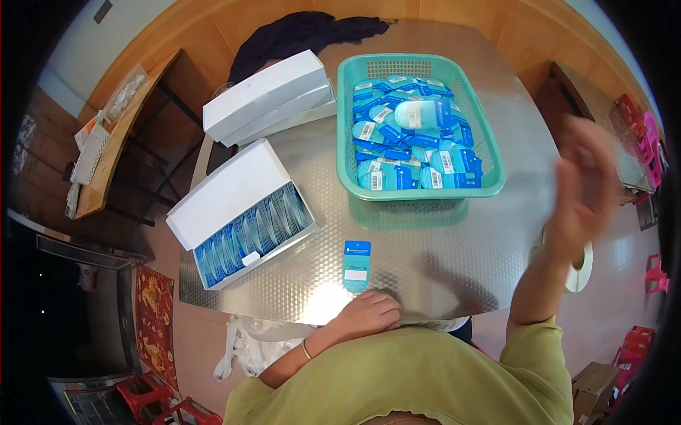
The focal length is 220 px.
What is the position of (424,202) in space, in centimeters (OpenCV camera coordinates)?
(24.5, -5.4, 60.8)

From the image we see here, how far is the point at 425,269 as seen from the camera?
54.5 cm

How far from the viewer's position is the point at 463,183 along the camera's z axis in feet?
1.144

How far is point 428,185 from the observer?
0.349 meters

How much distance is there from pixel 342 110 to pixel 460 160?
241 millimetres

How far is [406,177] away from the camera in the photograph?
14.48 inches

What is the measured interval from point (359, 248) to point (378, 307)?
12.2 centimetres

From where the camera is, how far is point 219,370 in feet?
2.724

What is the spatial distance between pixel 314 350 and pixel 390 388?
0.151 metres

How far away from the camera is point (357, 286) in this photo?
383 millimetres

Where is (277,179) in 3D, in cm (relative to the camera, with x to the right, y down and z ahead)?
(-12.1, -7.9, 39.7)

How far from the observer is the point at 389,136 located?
1.216 ft

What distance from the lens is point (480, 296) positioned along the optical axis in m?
0.491

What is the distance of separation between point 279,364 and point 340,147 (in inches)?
15.32

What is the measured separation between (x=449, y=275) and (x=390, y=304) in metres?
0.297

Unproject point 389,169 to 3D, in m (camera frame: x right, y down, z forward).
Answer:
(0.087, -0.094, 0.382)

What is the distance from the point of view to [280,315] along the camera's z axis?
8.729ft
